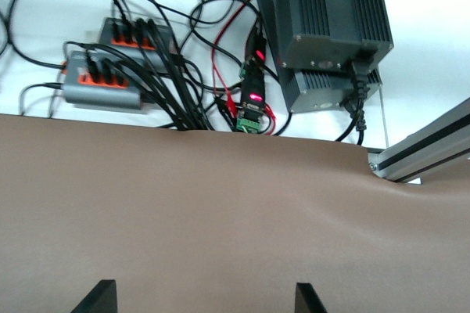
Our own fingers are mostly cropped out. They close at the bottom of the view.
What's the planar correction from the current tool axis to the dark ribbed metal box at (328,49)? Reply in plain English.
Move 5.3 inches to the right and 8.2 inches up.

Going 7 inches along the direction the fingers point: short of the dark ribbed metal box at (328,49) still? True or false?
True.

